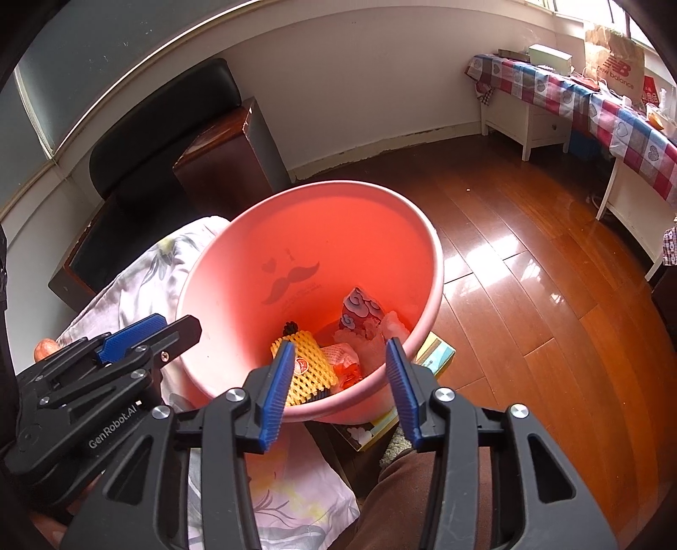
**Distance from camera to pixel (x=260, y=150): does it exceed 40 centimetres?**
Yes.

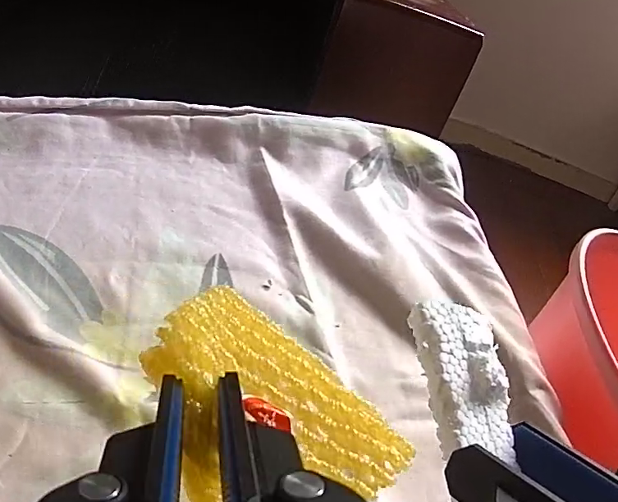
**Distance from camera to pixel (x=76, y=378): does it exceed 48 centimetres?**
No.

